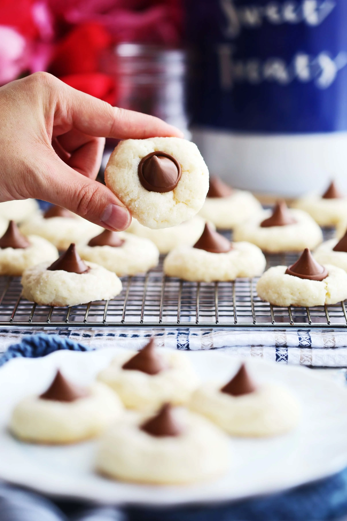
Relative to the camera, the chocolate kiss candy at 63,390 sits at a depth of 44.0cm.
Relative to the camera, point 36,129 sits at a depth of 54.7cm.
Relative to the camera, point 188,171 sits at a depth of 57.1cm.
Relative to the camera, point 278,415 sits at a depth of 43.1cm.
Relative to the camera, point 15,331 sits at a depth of 57.9cm.
